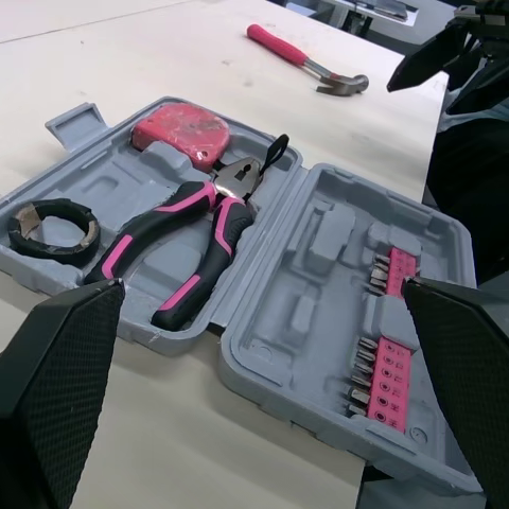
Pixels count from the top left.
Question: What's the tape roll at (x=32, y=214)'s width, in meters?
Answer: 0.043 meters

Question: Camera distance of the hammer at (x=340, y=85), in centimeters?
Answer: 48.3 centimeters

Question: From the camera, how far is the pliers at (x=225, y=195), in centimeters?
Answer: 25.6 centimeters

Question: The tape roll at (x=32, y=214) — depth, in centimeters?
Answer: 20.9 centimeters

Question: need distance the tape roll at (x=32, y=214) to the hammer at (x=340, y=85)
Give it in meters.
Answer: 0.400 meters

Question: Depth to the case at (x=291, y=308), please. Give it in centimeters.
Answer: 21.3 centimeters

